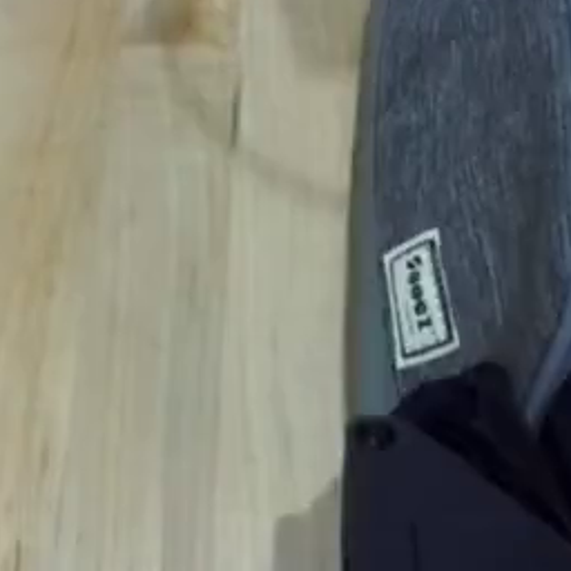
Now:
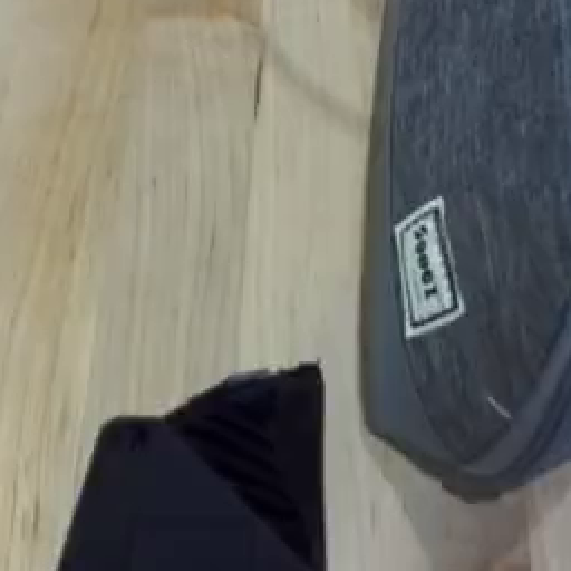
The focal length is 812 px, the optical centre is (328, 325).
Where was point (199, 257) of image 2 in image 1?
[180, 290]
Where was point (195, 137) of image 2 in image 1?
[173, 167]
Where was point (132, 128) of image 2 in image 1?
[110, 159]
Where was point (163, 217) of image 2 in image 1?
[143, 250]
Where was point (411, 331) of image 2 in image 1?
[402, 362]
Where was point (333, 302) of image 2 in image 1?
[315, 333]
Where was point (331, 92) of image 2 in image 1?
[310, 120]
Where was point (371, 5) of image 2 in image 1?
[349, 31]
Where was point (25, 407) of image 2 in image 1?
[4, 447]
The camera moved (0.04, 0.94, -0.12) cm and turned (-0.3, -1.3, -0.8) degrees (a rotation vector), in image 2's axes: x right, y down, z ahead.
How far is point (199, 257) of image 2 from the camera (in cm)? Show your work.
Match in image 1: (180, 290)
Lens distortion: small
With the camera's turn undone = (180, 290) rotated by (0.3, 1.3, 0.8) degrees = (199, 284)
Disparity in y = 284 - 257 = 27 px
Pixels from centre = 284 - 325 = -41 px
Depth = (focal length * move down - pixels from centre * move ahead) / disparity = (812 * 0.94 - (-41) * (-0.12)) / 27 = (763.28 - 4.92) / 27 = 758.36 / 27 = 28.1 cm
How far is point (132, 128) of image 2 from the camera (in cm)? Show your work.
Match in image 1: (110, 159)
Lens distortion: small
With the camera's turn undone = (110, 159) rotated by (0.3, 1.3, 0.8) degrees = (132, 153)
Disparity in y = 153 - 128 = 25 px
Pixels from centre = 153 - 325 = -172 px
Depth = (focal length * move down - pixels from centre * move ahead) / disparity = (812 * 0.94 - (-172) * (-0.12)) / 25 = (763.28 - 20.64) / 25 = 742.64 / 25 = 29.7 cm
